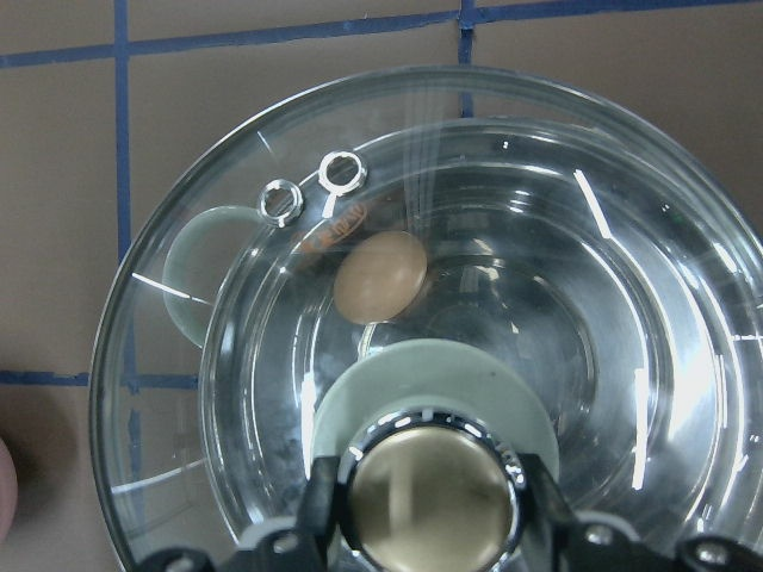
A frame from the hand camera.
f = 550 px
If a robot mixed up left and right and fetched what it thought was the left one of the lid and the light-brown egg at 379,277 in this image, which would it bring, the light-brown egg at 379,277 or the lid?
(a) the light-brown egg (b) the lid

b

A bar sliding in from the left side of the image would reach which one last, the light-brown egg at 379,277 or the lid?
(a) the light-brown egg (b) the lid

b

